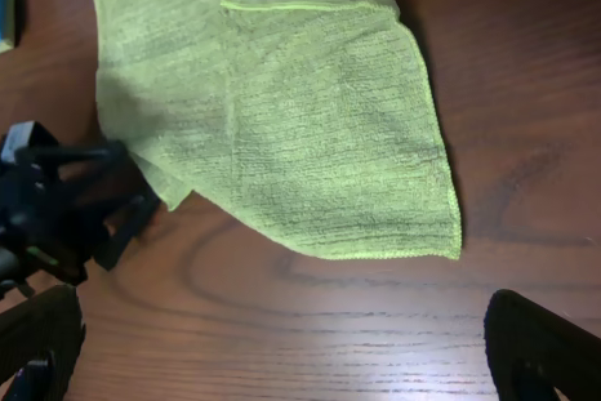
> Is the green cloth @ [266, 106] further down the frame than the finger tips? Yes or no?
No.
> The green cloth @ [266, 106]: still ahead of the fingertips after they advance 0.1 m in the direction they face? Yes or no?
Yes.
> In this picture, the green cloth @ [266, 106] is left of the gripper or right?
Hmm, left.
